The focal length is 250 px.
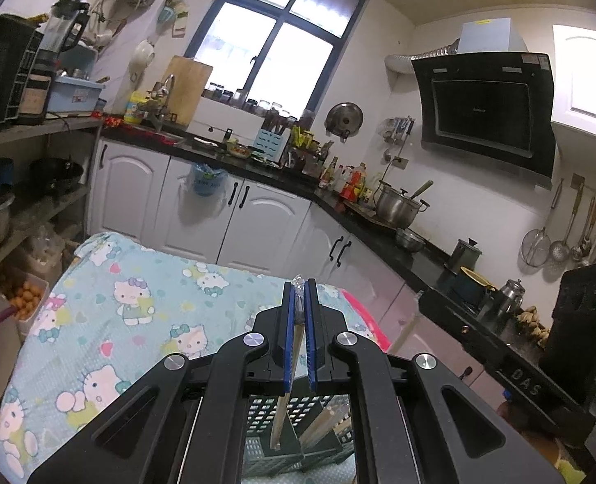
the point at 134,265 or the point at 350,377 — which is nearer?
the point at 350,377

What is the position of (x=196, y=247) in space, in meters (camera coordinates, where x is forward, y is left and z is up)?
(1.375, 0.584, -0.035)

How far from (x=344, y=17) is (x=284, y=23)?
58.0cm

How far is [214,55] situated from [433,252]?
2.029 m

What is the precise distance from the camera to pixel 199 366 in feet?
0.243

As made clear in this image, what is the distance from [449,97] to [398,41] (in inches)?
47.56

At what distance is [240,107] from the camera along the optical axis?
1.628 meters

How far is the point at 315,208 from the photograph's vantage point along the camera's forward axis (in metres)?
1.420

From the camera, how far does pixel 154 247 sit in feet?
4.233

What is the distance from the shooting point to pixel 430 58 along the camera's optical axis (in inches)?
38.30

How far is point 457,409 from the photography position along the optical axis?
51 millimetres

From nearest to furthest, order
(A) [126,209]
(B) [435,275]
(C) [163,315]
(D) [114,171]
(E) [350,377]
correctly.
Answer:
(E) [350,377], (C) [163,315], (B) [435,275], (D) [114,171], (A) [126,209]

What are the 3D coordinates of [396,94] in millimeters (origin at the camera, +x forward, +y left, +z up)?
(1772, -849, 1241)

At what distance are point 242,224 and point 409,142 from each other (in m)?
1.284

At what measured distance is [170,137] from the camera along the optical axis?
123.6cm

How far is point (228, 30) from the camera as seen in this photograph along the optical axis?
4.561 feet

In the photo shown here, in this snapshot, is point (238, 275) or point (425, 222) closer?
point (238, 275)

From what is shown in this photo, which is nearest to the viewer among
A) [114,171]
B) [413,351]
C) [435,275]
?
[413,351]

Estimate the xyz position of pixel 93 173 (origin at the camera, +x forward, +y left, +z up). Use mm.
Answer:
(967, 1069, 344)

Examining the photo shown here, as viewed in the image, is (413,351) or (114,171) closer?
(413,351)

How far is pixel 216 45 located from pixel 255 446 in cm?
219.4

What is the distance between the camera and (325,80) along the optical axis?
1735 millimetres

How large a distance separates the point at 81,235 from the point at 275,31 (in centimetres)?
197.9
